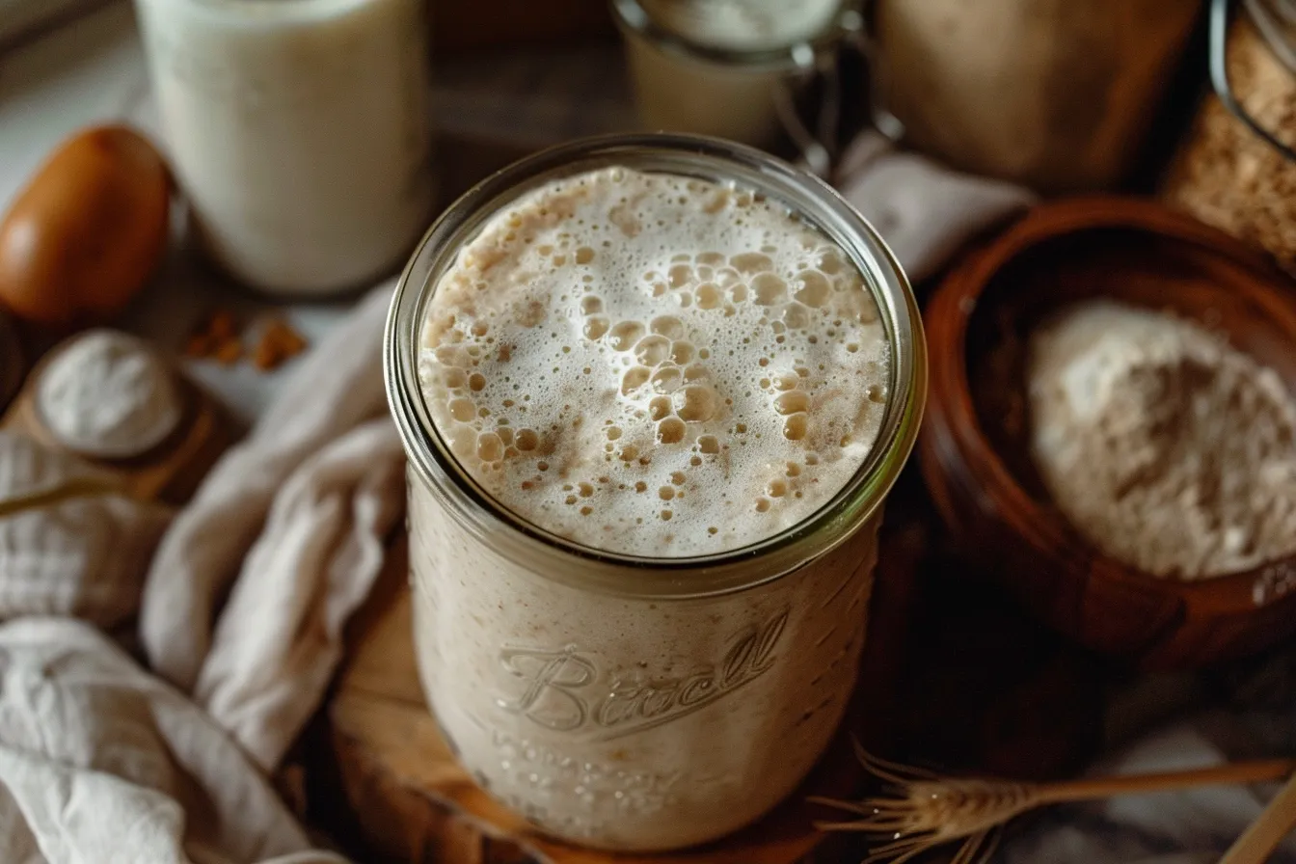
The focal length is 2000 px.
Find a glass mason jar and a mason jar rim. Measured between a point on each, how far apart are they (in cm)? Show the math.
Glass mason jar: at (643, 633), depth ≈ 35.0 cm
Mason jar rim: at (624, 565), depth ≈ 33.1 cm
Offset in the image plane ≈ 1.3 cm
Depth offset = 35.0 - 33.1 = 1.9 cm
Distance = √(offset in the image plane² + depth offset²) = √(1.3² + 1.9²) = 2.3 cm
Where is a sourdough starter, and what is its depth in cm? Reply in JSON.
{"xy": [654, 463], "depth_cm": 35.0}
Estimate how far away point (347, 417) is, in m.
0.521
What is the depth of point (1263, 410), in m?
0.503
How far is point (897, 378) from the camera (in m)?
0.354
